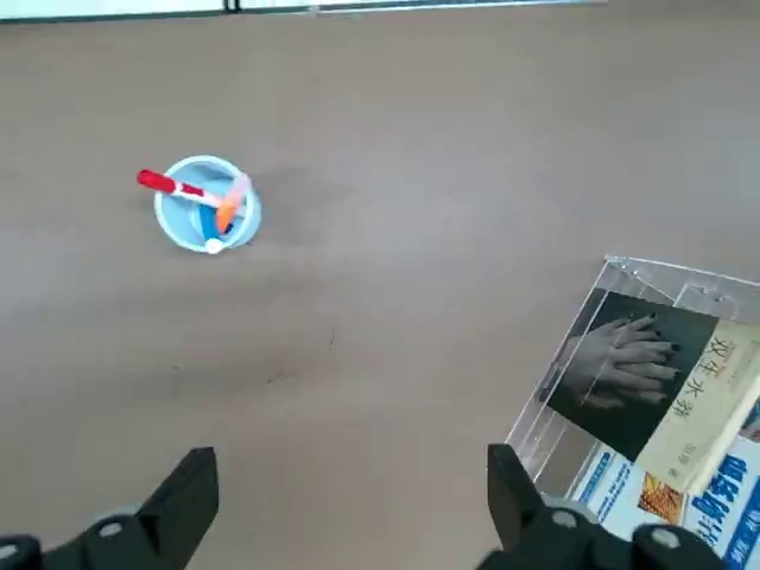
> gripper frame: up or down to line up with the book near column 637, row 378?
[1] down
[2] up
1
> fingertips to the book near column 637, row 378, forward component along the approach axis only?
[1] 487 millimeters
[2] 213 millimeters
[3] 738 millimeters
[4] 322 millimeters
4
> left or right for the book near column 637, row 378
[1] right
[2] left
1
